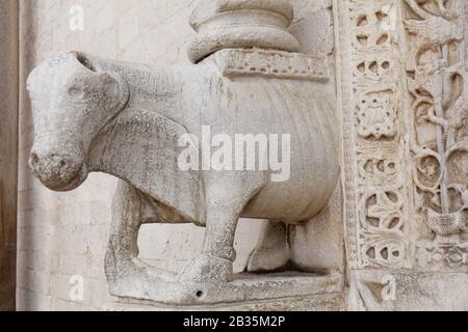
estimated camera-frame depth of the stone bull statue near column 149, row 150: 9.2 feet
